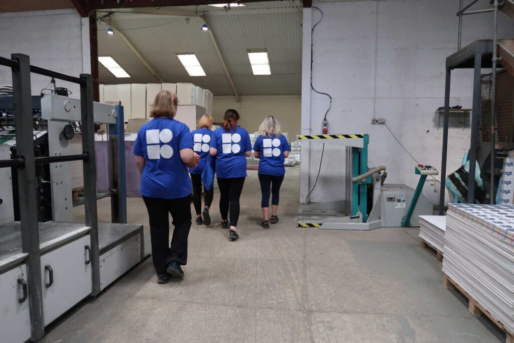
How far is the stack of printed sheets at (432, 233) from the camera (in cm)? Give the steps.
Opposite edges: (440, 215), (440, 252)
Actual size ≈ 37.6 cm
Size in pixels = 252 - 215 = 37 px
Focal length ≈ 320 px
Distance = focal length * actual size / size in pixels = 320 * 37.6 / 37 = 325.2 cm
